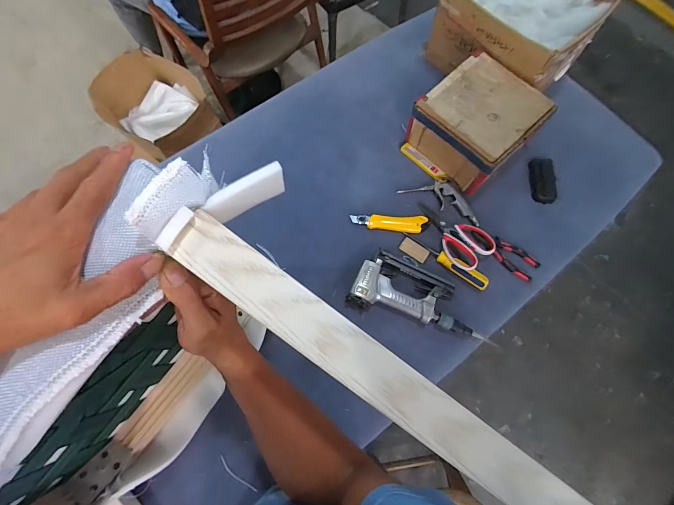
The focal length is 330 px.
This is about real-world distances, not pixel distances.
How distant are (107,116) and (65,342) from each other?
161.7cm

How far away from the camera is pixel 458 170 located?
78.2 cm

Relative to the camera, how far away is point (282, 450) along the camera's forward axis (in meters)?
0.349

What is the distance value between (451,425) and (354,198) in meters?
0.620

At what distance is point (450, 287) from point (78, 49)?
2.439 metres

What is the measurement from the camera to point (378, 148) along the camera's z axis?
32.23 inches

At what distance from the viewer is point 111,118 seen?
1.475 metres

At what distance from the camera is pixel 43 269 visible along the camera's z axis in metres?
0.206

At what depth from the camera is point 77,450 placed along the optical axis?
19.51 inches

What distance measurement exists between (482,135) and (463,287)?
323 mm

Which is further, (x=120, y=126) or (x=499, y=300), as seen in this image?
(x=120, y=126)

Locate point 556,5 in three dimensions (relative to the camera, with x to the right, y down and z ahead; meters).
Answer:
(0.493, -0.555, 0.752)

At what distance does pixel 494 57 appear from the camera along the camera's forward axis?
2.463 ft

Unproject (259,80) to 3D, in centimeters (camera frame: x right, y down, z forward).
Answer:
(-39.3, -87.7, 170.3)

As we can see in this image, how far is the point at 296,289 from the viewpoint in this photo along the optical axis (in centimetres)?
24.3

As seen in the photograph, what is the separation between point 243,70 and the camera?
139.3cm

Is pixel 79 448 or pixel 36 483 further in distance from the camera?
pixel 79 448

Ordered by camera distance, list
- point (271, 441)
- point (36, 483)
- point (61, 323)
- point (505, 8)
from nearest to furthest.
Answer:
1. point (61, 323)
2. point (271, 441)
3. point (36, 483)
4. point (505, 8)

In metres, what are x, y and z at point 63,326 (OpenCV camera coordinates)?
(-0.171, 0.046, 0.208)

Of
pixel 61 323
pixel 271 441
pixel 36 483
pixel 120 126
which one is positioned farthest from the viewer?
pixel 120 126

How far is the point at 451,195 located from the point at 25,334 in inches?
30.21

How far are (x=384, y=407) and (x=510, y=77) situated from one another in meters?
0.813
